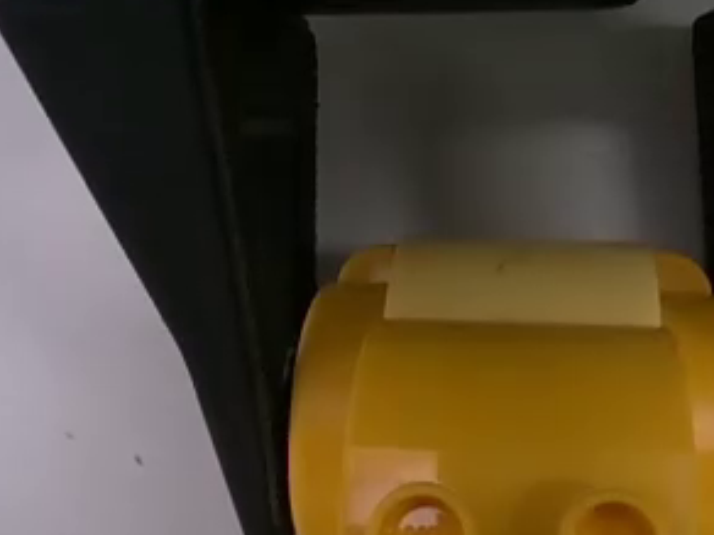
Question: Farther one, pixel (431,494) or pixel (676,196)?
Answer: pixel (676,196)

Question: Distance between pixel (314,436) and pixel (431,494) please
Roughly is fine.
Answer: 0.02 m

Question: Which one is more in the foreground, pixel (353,396) or pixel (710,230)?
Answer: pixel (353,396)

Question: Give the depth of pixel (671,399) relative to the camera. Roughly is fine.
Answer: 0.09 m

Question: Estimate, in the real 3D scene, the distance from pixel (253,362) to pixel (671,399). Roughly is fine.
Answer: 0.05 m

